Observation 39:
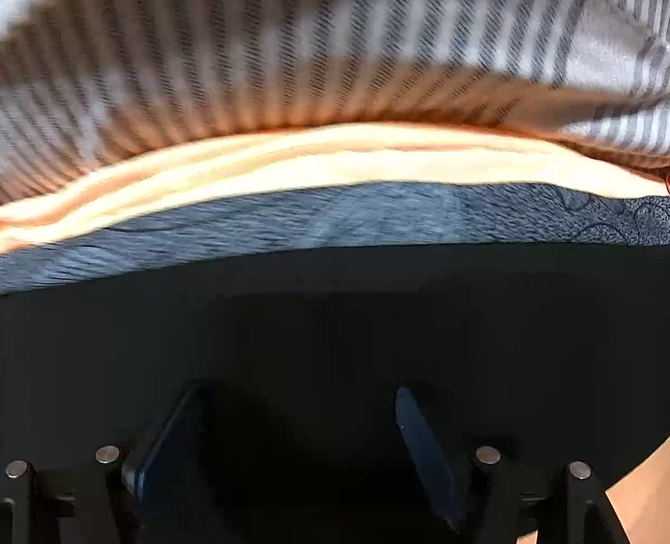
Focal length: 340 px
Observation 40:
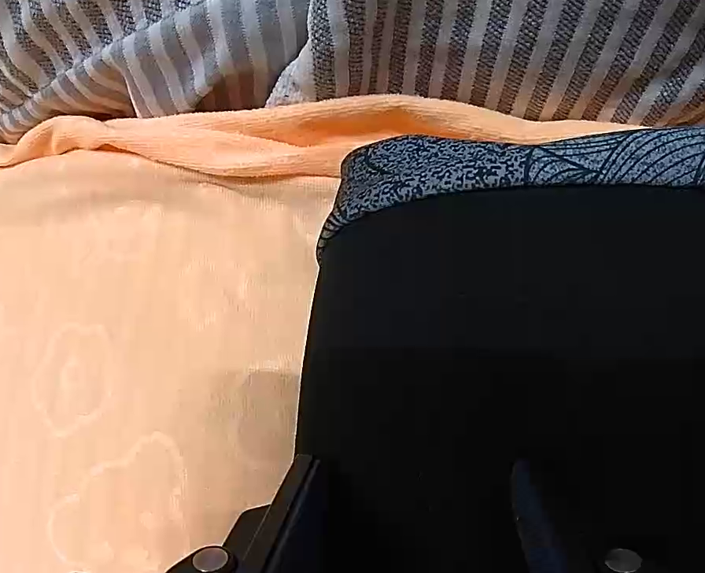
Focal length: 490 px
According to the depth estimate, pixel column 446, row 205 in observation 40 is 126 millimeters from the camera.
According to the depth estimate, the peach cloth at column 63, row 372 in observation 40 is 160 millimeters from the camera.
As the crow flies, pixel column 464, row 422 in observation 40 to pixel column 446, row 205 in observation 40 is 56 millimeters.
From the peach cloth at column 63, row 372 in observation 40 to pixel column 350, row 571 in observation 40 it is 129 millimeters.
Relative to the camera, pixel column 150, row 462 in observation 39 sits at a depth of 66 millimeters.
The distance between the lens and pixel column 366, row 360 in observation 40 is 119 millimeters.
